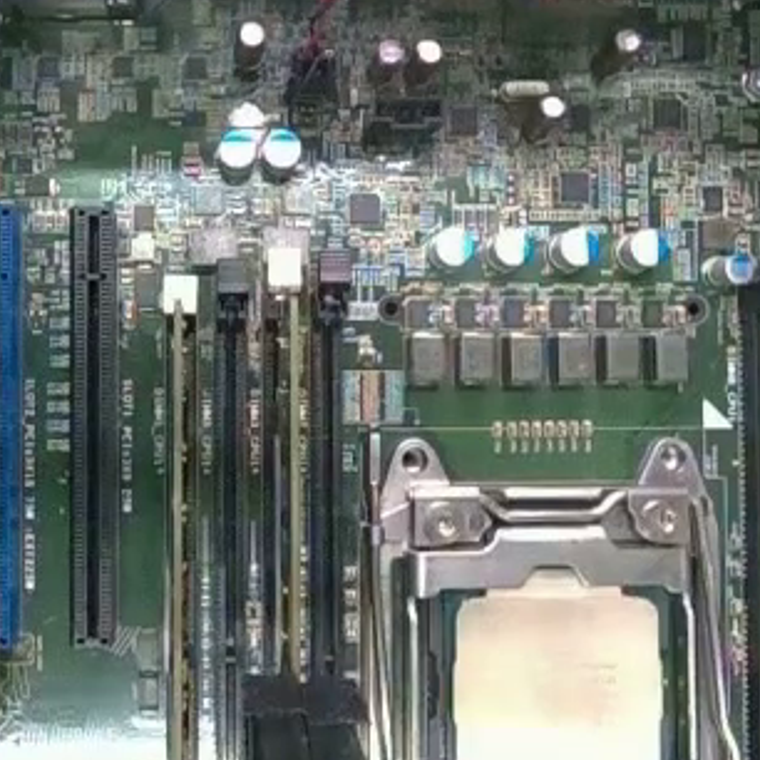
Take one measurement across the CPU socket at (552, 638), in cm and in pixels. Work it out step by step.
Physical size ≈ 7.3 cm
Edges: (376, 638), (723, 638)
Size in pixels = 723 - 376 = 347 px
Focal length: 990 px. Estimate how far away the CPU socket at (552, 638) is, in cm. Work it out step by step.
Depth = focal length × physical size / size in pixels = 990 × 7.3 / 347 = 20.8 cm
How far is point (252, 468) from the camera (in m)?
0.208
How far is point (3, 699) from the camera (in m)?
0.207
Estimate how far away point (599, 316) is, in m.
0.212
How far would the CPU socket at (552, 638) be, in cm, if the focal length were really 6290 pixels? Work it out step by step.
Depth = focal length × physical size / size in pixels = 6290 × 7.3 / 347 = 132.3 cm
